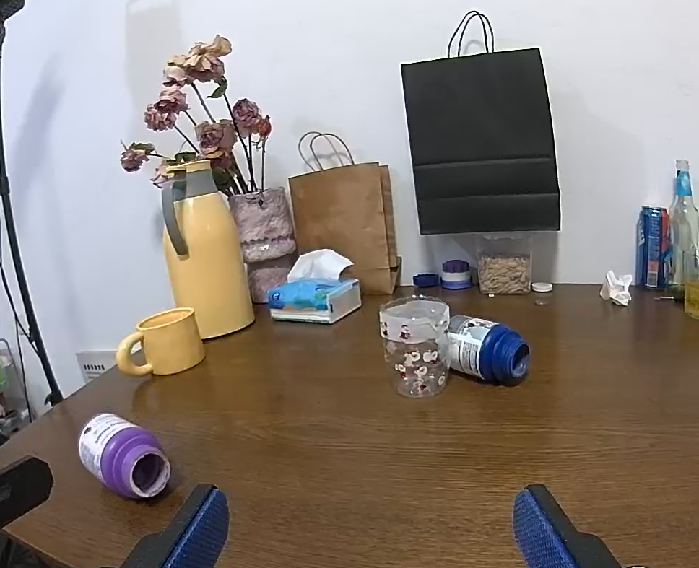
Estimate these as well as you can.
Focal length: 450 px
nearer the camera, the cup at (415, 346) or the counter at (630, 456)	The counter
sensor-to-spot at pixel (510, 34) distance	739mm
Euclidean the counter at (630, 456)–the cup at (415, 346)	224mm
closest between the spot at pixel (284, 517) and the blue bottle at (484, 346)	The spot at pixel (284, 517)
farther of the spot at pixel (514, 480) and the spot at pixel (359, 302)	The spot at pixel (359, 302)
nearest pick (the spot at pixel (452, 276), the spot at pixel (325, 348))	The spot at pixel (325, 348)
